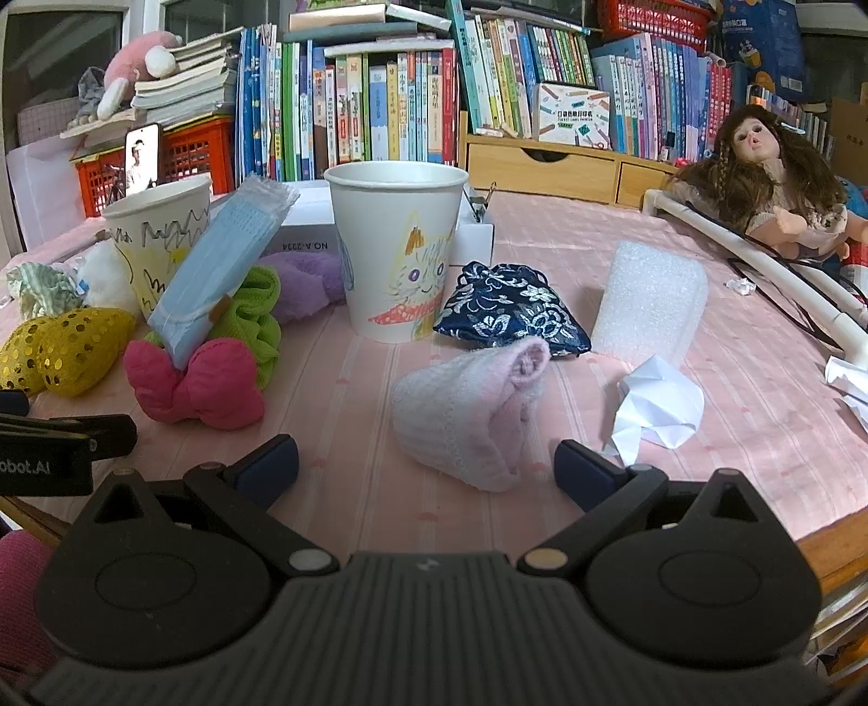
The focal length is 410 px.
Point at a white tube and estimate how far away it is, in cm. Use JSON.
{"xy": [759, 266], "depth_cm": 29.9}
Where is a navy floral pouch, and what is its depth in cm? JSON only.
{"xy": [510, 313], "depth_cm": 19.5}
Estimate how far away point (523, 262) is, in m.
0.330
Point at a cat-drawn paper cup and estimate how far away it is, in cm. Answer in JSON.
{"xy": [399, 256], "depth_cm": 19.0}
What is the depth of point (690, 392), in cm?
15.0
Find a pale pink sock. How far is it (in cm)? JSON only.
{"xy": [472, 408], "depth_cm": 12.4}
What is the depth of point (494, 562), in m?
0.055
